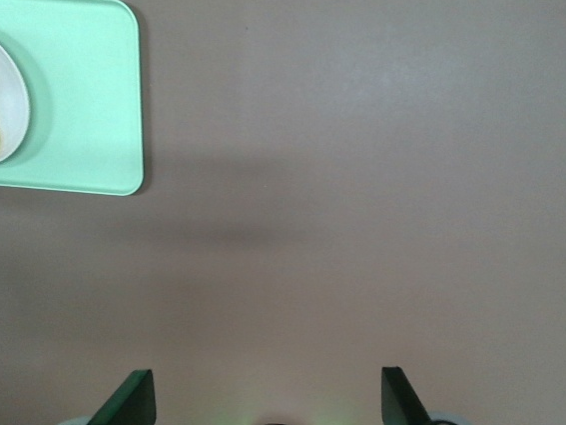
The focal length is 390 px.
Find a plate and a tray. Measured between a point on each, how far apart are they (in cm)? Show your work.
Plate: pixel (8, 101), depth ≈ 55.3 cm
Tray: pixel (73, 45), depth ≈ 52.8 cm
Difference in the image plane ≈ 12.8 cm
Depth difference = 55.3 − 52.8 = 2.5 cm
Distance = √(difference in the image plane² + depth difference²) = √(12.8² + 2.5²) = 13.0 cm
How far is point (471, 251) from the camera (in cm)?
58.9
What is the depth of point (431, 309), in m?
0.620
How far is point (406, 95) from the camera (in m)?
0.528
